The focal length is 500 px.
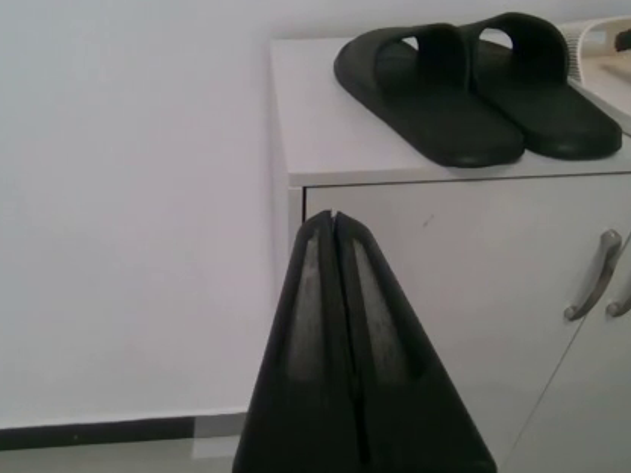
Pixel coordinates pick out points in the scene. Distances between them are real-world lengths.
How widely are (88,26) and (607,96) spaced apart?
44.2 cm

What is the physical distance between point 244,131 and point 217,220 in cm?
12.1

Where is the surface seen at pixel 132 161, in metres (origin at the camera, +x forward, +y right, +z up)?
(0.542, -0.204, 0.083)

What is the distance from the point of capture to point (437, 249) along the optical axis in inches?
12.88

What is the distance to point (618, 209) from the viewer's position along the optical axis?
33.4 centimetres

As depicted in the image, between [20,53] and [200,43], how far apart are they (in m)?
0.173

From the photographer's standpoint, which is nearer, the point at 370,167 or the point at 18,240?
the point at 370,167

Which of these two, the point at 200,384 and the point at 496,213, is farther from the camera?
the point at 200,384

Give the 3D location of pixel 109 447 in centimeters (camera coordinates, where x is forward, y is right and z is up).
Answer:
(82.9, -35.7, -36.7)

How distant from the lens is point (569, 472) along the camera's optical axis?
59.0 centimetres

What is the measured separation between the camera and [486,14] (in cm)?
51.5

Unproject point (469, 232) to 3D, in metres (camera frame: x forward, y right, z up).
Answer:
(0.322, 0.098, 0.002)

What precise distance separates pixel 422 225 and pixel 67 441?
0.788 m

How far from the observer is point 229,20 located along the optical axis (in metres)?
0.478

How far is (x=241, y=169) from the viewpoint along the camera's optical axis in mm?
563

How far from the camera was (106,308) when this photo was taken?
660mm

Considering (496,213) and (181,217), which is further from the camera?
(181,217)

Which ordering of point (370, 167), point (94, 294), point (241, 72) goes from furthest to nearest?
point (94, 294) > point (241, 72) > point (370, 167)

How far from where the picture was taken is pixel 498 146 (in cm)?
29.0

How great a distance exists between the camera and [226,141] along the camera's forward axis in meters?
0.542

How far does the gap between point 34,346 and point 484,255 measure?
0.638 m

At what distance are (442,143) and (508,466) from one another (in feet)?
1.429

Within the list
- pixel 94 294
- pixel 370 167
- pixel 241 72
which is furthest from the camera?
pixel 94 294
